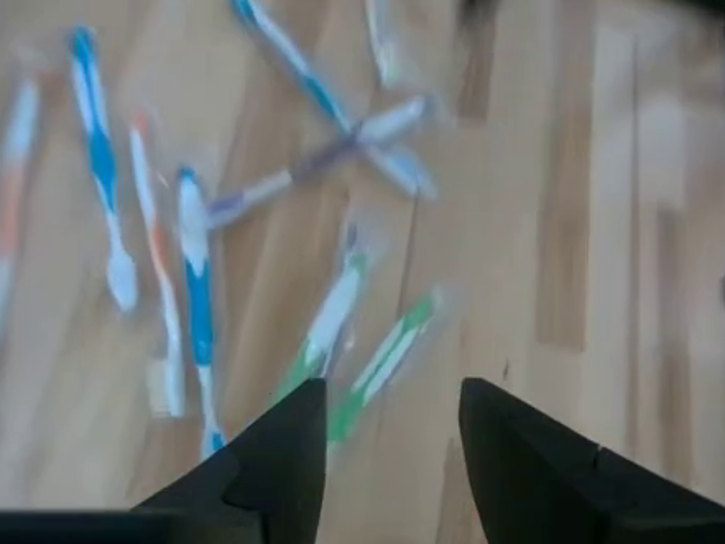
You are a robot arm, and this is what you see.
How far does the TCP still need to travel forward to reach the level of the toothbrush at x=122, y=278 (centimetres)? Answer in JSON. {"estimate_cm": 17.6}
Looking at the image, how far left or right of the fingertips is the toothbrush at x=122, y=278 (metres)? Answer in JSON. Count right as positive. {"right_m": -0.136}
